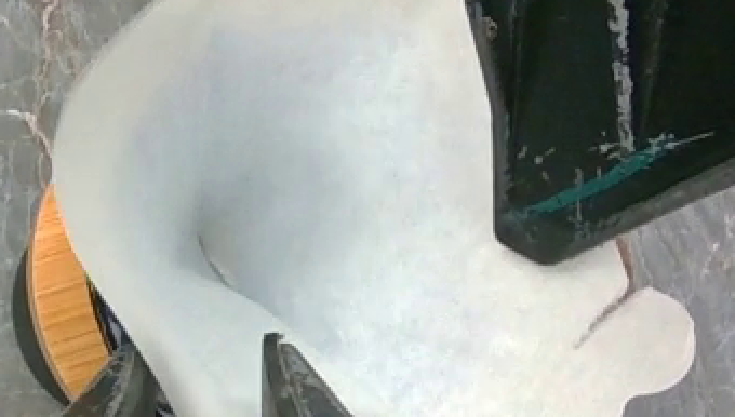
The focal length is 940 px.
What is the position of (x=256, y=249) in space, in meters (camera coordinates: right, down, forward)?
(-0.021, 0.008, 0.174)

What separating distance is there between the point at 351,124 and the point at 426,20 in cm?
2.2

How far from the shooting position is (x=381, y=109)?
6.74 inches

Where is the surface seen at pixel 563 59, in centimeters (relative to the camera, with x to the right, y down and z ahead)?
(2.7, -2.1, 14.1)

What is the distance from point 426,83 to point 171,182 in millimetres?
48

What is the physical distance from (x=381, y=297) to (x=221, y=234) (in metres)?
0.032

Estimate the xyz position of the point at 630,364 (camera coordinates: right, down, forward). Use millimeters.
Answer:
(45, 28, 173)

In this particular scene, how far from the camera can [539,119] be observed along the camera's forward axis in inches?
5.95

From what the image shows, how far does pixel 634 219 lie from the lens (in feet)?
0.479

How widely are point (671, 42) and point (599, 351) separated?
0.211 feet

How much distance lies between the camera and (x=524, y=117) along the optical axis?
153 mm

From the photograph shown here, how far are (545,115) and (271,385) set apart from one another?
0.061m

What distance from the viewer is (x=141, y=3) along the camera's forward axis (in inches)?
14.66

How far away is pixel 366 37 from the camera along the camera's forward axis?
167 millimetres

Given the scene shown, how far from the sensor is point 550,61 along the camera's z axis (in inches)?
5.65

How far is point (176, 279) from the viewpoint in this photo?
15.9 centimetres

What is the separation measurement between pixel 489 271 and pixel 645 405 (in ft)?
1.005

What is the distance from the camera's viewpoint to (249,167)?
170 millimetres
